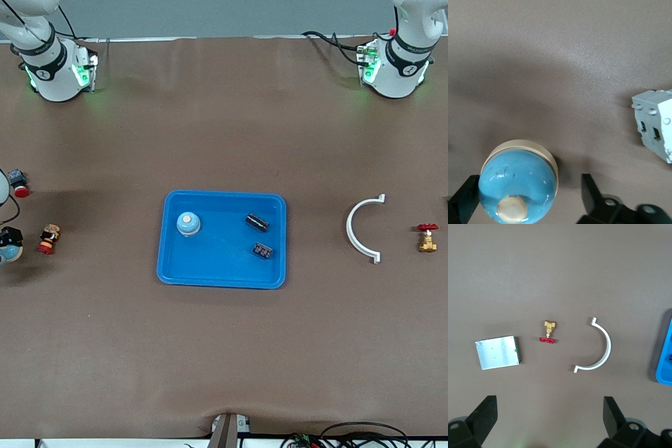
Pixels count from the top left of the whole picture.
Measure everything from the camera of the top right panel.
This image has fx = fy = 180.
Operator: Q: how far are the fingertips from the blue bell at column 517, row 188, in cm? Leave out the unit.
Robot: 4.8
